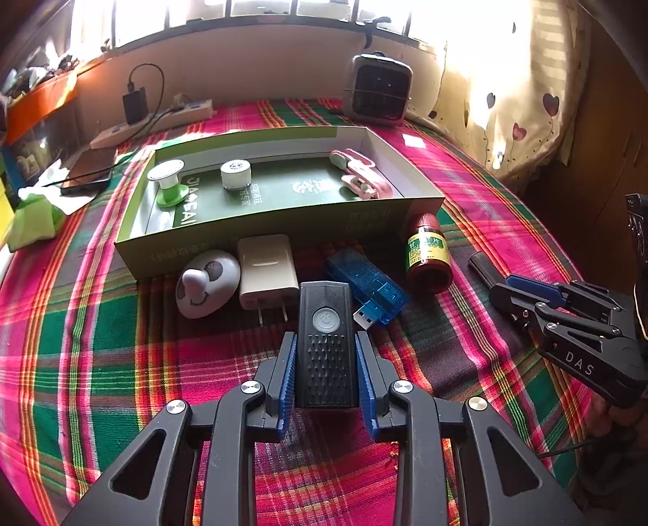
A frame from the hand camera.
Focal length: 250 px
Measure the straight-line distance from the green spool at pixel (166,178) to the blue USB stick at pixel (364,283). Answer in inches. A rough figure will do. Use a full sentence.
Going straight from the green spool to the blue USB stick covers 7 inches.
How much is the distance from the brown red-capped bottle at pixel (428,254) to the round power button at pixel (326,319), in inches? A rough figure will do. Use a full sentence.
The distance separating the brown red-capped bottle and the round power button is roughly 3 inches.
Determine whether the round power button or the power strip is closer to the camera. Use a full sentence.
Checking the round power button against the power strip, the one with less depth is the round power button.
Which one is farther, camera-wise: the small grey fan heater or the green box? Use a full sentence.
As for the small grey fan heater and the green box, the farther away is the small grey fan heater.
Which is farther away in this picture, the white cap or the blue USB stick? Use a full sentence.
Of the white cap and the blue USB stick, the one with the larger depth is the white cap.
